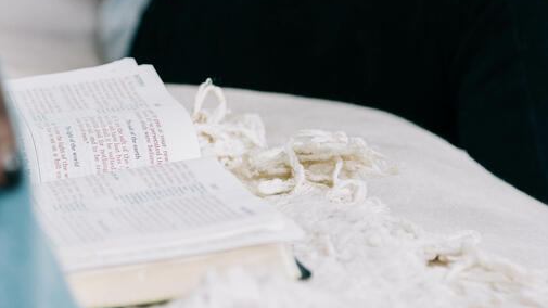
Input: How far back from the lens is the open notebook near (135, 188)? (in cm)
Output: It's roughly 80.6cm from the lens.
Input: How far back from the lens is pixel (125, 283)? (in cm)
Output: It's roughly 72.2cm from the lens.
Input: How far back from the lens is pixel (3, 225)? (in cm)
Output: It's roughly 57.6cm from the lens.
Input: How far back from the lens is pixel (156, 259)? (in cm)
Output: It's roughly 72.3cm from the lens.
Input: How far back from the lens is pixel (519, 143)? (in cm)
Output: It's roughly 99.8cm from the lens.
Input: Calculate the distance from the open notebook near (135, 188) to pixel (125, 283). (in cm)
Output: They're about 9.7cm apart.
